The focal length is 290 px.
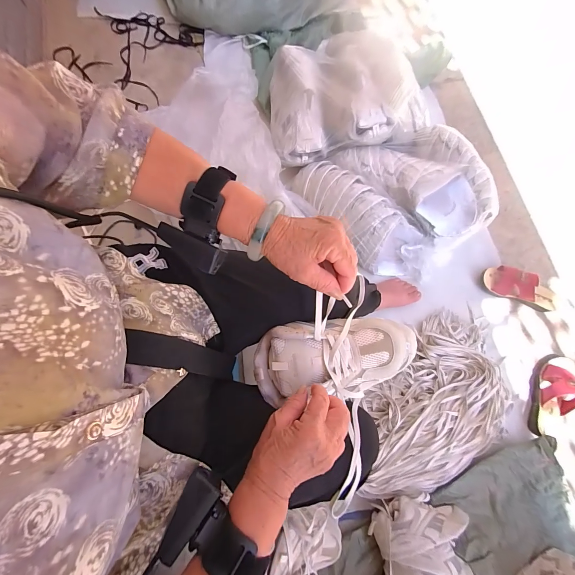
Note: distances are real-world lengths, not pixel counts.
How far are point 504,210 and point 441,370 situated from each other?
599 mm

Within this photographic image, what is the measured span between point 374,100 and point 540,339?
2.712 feet

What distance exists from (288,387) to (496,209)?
74.0cm

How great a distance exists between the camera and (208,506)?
264 mm

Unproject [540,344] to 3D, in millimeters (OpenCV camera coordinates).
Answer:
(742, 167, 851)

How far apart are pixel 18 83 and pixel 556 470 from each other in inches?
45.84

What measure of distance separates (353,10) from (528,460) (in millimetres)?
1513

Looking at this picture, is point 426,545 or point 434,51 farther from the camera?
point 434,51

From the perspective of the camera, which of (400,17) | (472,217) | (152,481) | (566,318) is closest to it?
(152,481)

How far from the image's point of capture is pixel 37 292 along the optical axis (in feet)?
0.55

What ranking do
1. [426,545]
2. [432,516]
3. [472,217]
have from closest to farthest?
1. [426,545]
2. [432,516]
3. [472,217]

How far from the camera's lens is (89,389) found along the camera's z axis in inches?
6.91

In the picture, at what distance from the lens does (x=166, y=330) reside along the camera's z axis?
0.29m

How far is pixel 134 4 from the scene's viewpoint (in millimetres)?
1102

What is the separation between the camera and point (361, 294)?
1.595 feet

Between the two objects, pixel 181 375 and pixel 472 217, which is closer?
pixel 181 375

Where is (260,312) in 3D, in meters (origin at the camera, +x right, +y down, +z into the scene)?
(-0.037, 0.034, 0.398)

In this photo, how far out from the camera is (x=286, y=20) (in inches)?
40.87

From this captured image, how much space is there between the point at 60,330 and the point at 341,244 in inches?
8.81

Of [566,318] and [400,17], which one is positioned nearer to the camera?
[566,318]

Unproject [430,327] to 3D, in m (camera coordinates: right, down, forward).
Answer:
(0.402, 0.112, 0.816)

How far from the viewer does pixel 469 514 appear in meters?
0.69

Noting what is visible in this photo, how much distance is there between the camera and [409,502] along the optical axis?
65.2 cm
